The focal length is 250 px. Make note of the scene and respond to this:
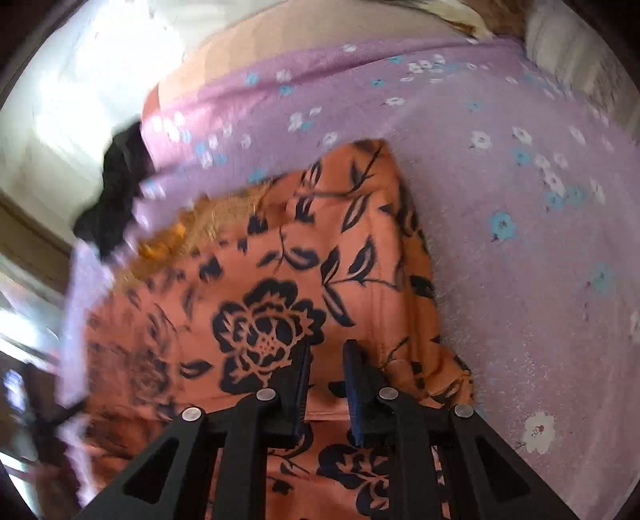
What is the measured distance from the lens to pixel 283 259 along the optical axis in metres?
0.15

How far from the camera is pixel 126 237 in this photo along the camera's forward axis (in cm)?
34.6

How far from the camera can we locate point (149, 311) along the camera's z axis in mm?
185

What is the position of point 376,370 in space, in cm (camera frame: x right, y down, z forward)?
(2.1, 3.5, 9.2)

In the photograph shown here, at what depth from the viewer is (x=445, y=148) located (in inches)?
6.47

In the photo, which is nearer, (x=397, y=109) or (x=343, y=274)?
(x=343, y=274)

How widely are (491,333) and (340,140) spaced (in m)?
0.21

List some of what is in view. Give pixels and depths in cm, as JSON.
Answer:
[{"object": "orange garment", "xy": [279, 280], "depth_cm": 14.6}]

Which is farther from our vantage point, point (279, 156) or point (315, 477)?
point (279, 156)

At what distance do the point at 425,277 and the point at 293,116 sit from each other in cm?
28.1

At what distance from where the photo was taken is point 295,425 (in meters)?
0.07

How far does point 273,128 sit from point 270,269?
23.6 centimetres

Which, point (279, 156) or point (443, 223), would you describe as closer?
point (443, 223)

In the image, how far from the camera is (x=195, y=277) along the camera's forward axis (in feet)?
0.56

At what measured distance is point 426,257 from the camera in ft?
0.42

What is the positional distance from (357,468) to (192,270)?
178 mm

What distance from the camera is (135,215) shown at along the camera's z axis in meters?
0.36

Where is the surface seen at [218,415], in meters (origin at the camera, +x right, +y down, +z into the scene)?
(-0.037, 0.046, 0.070)
